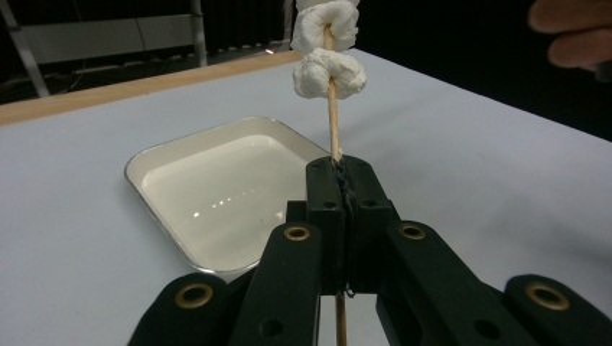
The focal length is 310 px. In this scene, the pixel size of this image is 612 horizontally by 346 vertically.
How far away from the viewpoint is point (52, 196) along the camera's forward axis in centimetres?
23.8

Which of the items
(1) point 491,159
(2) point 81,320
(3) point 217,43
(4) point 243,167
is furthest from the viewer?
(3) point 217,43

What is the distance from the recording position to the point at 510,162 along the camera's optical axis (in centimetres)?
33.8

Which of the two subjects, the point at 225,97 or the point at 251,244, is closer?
the point at 251,244

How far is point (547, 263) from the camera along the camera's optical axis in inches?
9.13

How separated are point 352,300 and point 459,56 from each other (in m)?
0.807

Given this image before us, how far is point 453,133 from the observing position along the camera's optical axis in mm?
377

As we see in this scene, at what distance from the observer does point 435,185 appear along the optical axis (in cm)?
29.4

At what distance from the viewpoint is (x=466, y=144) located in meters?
0.359

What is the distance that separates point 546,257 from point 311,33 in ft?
0.821

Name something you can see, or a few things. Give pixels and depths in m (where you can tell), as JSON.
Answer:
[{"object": "tray", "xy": [145, 163], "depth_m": 0.261}, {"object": "thin wooden skewer", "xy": [332, 126]}]

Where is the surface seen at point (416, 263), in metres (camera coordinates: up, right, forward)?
(-0.018, 0.022, 0.061)

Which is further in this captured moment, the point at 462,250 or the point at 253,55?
the point at 253,55

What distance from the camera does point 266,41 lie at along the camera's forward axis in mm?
2509

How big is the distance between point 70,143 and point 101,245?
14.2 centimetres

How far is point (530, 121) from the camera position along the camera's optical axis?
0.423 m

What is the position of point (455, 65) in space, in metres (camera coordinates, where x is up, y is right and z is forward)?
(0.283, 0.392, 0.818)

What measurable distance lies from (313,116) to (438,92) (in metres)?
0.217
